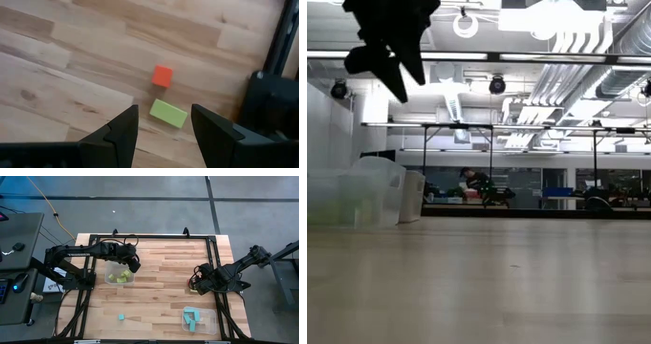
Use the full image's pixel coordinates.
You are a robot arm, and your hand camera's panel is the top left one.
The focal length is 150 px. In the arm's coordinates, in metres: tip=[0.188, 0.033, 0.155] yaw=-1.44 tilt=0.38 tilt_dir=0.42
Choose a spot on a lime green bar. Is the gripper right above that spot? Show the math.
Lime green bar: at (168, 112)
Spot straight below the gripper: (169, 94)
Error right in the image ≈ -0.001 m
Error up in the image ≈ -0.030 m
Image right, in the arm's axes = (cos(yaw), sin(yaw)) = (cos(-1.44), sin(-1.44)) = (0.130, -0.991)
Image up, in the arm's axes = (-sin(yaw), cos(yaw)) = (0.991, 0.130)
Move = error right × image right + error up × image up = -0.001 × (0.130, -0.991) + (-0.030) × (0.991, 0.130) = (-0.030, -0.003) m
Target = tip + move = (0.188, 0.033) + (-0.030, -0.003) = (0.158, 0.030) m
Distance to move = √((-0.030)² + (-0.003)²) = 0.030 m
Lined up (within 0.02 m)? 0.030 ≥ 0.02, so no
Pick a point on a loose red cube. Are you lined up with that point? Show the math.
Loose red cube: at (162, 76)
Spot straight below the gripper: (169, 94)
Error right in the image ≈ -0.011 m
Error up in the image ≈ 0.032 m
Image right, in the arm's axes = (cos(yaw), sin(yaw)) = (cos(-1.44), sin(-1.44)) = (0.130, -0.991)
Image up, in the arm's axes = (-sin(yaw), cos(yaw)) = (0.991, 0.130)
Move = error right × image right + error up × image up = -0.011 × (0.130, -0.991) + 0.032 × (0.991, 0.130) = (0.030, 0.015) m
Target = tip + move = (0.188, 0.033) + (0.030, 0.015) = (0.218, 0.048) m
Distance to move = √(0.030² + 0.015²) = 0.034 m
Lined up (within 0.02 m)? 0.034 ≥ 0.02, so no
